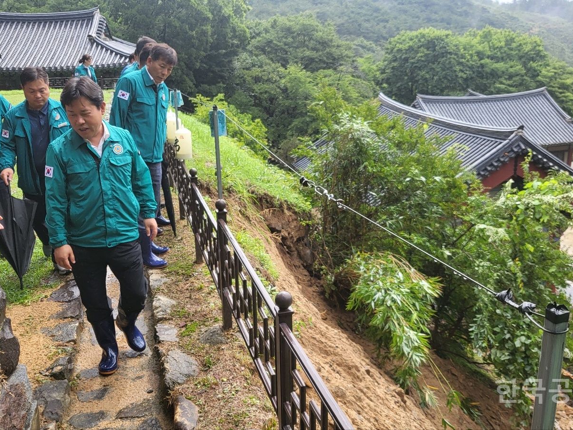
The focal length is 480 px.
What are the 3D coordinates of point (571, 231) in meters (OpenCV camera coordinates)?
(14.25, 0.84, 24.37)

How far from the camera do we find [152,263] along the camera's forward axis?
194 inches

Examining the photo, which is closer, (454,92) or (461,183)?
(461,183)

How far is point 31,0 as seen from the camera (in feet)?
94.7

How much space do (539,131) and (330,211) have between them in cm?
2410

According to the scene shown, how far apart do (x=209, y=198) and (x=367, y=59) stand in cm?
3194

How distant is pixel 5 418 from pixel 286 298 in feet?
4.78

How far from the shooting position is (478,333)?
21.1 ft

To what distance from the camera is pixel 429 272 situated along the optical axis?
7661 mm

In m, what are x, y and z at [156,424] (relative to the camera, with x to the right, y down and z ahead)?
(-0.84, 1.35, 3.11)

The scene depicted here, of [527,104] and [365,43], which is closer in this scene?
[527,104]

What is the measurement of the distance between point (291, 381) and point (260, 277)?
2709 millimetres

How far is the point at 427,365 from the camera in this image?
6.74 meters

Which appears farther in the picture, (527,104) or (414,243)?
(527,104)

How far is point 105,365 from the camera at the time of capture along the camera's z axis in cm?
353

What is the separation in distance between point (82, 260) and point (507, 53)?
39825mm

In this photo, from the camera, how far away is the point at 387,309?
549cm

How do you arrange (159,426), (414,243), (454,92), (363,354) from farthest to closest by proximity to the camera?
(454,92) → (414,243) → (363,354) → (159,426)

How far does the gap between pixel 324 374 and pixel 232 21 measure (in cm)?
2518

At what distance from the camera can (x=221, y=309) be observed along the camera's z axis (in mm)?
4287

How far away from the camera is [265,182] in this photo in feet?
29.1

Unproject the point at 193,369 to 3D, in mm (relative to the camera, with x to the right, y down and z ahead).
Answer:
(-664, 1105, 3464)

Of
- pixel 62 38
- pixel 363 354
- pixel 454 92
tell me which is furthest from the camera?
pixel 454 92
